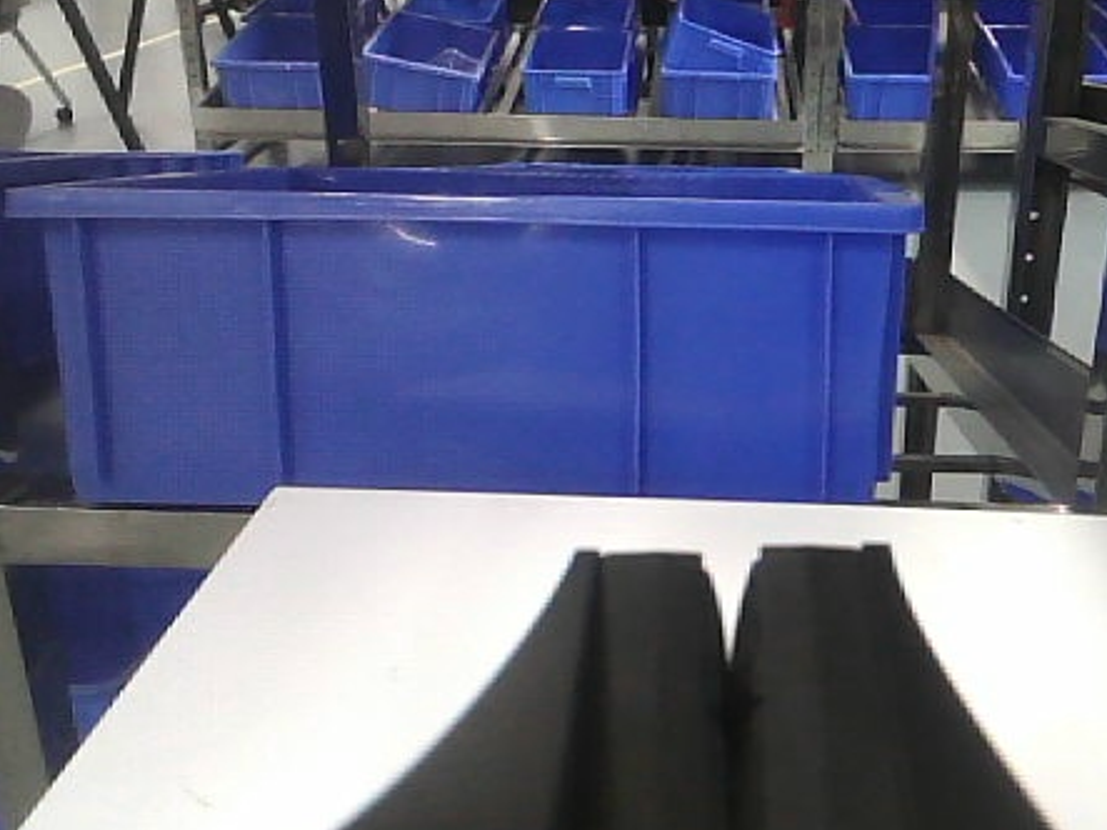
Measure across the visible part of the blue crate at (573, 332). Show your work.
True size: about 43.6 cm
Edge pixels: (62, 337), (899, 330)
Size in pixels = sqrt((899 - 62)^2 + (337 - 330)^2) = 837 px
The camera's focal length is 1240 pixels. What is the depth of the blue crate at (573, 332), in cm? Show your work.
Depth = focal length * true size / size in pixels = 1240 * 43.6 / 837 = 64.6 cm
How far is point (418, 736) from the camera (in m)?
0.424
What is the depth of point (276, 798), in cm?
39.7
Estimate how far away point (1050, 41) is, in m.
1.138
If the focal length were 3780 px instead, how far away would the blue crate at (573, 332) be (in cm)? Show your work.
Depth = focal length * true size / size in pixels = 3780 * 43.6 / 837 = 196.9 cm
